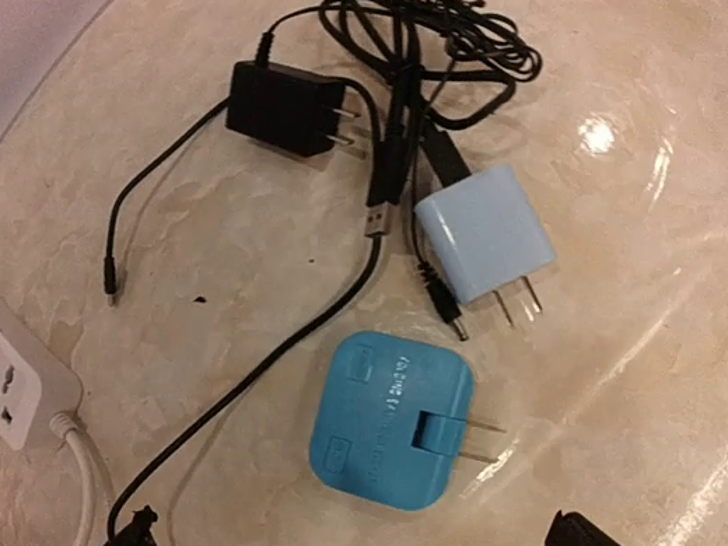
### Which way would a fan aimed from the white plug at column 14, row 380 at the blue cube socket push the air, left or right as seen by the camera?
right

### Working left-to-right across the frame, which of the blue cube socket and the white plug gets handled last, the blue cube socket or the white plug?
the blue cube socket

